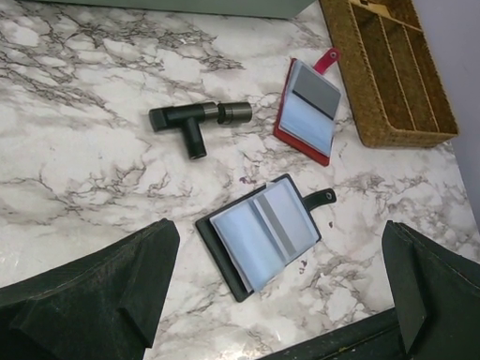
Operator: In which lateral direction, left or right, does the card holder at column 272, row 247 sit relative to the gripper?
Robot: Left
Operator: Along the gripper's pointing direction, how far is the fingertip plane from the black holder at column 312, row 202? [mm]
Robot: ~232 mm
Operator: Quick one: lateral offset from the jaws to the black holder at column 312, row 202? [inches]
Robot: Right by 1.2 in
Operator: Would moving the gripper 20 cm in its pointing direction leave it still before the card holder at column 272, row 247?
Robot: No
